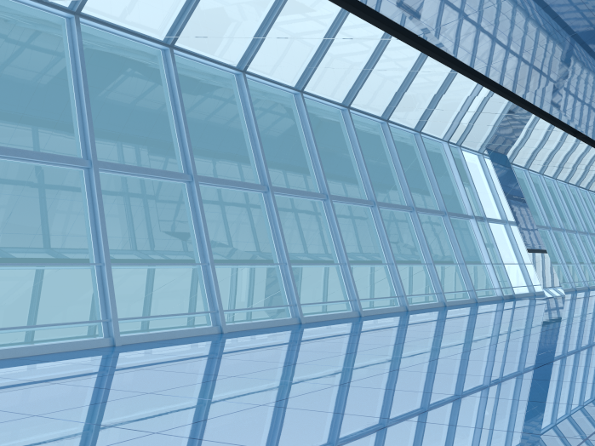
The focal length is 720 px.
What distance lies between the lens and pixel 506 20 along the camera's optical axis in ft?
28.2

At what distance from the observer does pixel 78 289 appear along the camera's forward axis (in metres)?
52.1

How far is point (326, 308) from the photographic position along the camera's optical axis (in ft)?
131

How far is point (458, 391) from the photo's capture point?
18.1ft

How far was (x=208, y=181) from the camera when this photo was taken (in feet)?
38.5

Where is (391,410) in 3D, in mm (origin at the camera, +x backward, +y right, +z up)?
(-4859, 581, -1101)

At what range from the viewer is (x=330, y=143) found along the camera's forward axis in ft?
139

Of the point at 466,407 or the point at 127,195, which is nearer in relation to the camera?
the point at 466,407

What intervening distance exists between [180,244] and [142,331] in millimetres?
5969

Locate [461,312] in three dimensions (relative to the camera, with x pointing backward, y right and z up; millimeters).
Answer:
(-14975, 3213, -1664)

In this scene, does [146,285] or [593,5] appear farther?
[146,285]

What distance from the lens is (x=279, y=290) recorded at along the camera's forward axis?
42249mm

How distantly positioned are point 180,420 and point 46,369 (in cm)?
292

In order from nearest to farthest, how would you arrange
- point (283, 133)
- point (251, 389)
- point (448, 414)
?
point (448, 414) < point (251, 389) < point (283, 133)

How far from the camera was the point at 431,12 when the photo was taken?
26.2 ft

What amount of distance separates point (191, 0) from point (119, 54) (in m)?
47.1

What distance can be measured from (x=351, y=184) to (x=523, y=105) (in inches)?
1089

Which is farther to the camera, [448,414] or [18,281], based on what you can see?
[18,281]

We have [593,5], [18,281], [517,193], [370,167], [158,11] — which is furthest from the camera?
[18,281]

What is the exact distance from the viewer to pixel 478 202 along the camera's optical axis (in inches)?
859

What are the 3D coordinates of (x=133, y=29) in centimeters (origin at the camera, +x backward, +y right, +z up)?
(-1081, -255, 293)

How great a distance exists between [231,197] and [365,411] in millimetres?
41219

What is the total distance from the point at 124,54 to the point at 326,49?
45603mm
